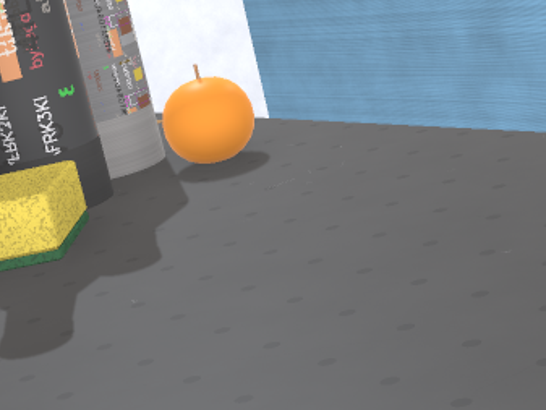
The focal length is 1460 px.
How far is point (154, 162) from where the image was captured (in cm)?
101.0

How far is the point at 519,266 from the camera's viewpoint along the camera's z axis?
24.45 inches

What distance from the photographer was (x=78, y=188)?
0.87 metres

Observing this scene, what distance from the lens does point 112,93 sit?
38.76 inches

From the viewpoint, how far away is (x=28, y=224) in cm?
80.1

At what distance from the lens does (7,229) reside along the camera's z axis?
80.3cm

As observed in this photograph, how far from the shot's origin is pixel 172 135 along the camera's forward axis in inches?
37.40

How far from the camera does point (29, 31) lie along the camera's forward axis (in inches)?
34.90
